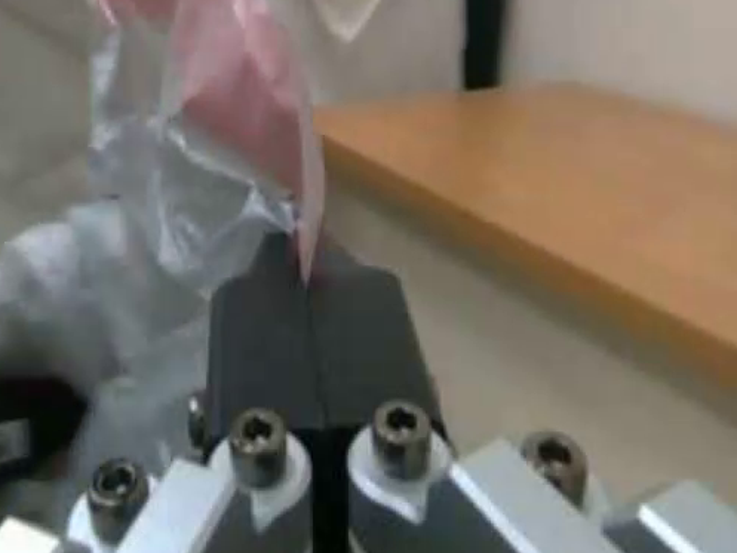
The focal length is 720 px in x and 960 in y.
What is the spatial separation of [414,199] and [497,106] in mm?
229

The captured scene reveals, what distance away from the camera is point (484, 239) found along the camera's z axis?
382 mm

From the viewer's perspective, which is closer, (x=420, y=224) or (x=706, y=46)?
(x=420, y=224)

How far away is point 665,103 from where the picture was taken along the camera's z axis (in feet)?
2.227

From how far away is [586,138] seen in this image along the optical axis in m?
0.557

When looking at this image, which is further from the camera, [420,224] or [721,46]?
[721,46]

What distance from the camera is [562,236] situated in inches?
15.03

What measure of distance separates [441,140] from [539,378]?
0.168 m

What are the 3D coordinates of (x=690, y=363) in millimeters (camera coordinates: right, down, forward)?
(132, 26, 331)

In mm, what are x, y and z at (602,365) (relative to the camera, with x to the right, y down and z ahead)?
(106, 30, 362)

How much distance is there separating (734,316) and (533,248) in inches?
3.30

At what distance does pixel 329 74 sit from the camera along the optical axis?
63.8 centimetres

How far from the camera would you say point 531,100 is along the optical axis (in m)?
0.655

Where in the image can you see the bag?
(212, 77)

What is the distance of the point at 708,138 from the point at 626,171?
13.1 centimetres

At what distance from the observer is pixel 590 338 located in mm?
365

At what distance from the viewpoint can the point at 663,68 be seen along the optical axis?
0.677m
